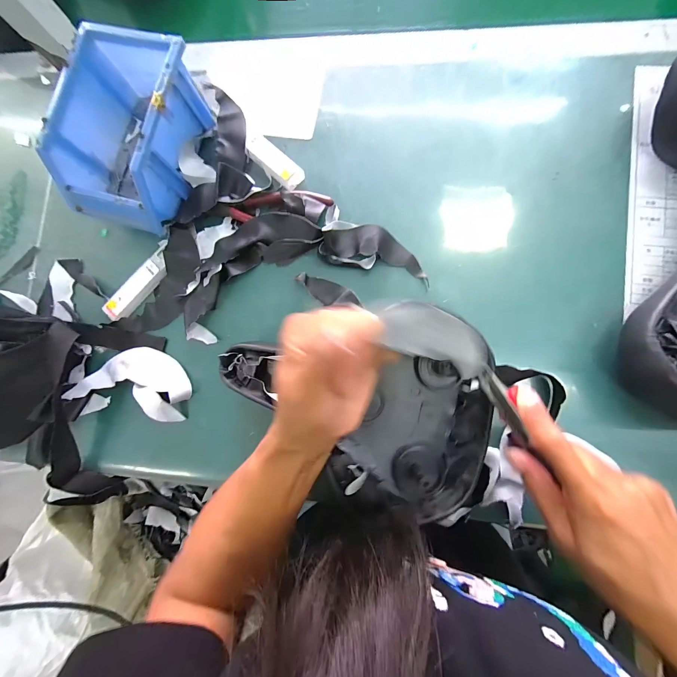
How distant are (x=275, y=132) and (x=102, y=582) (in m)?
0.939

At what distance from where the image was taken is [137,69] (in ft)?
1.069

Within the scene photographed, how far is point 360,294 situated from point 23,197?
47.1cm

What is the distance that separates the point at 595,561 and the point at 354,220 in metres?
0.331

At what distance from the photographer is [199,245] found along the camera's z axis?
1.093 feet

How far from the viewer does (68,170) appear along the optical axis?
310mm

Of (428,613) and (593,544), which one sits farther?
(593,544)

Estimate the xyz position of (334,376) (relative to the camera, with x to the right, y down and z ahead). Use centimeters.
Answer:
(-0.2, 2.0, 14.7)

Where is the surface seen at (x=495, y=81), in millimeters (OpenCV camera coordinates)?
(176, -288, 320)

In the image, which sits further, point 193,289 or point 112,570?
point 112,570

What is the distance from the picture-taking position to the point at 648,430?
10.53 inches

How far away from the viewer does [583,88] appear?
12.29 inches

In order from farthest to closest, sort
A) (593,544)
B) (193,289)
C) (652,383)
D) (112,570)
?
1. (112,570)
2. (193,289)
3. (652,383)
4. (593,544)

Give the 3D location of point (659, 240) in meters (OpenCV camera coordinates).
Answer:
(0.324, -0.099, 0.288)

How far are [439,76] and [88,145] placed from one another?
40.6 cm

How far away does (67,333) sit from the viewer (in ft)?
0.971

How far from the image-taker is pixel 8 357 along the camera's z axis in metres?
0.277

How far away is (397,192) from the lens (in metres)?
0.327

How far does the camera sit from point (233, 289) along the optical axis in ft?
1.068

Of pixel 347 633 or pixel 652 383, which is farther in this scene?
pixel 652 383

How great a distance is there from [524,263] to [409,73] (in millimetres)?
258

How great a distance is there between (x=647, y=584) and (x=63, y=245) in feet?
2.019

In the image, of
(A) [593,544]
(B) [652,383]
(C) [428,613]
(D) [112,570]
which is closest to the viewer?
(C) [428,613]
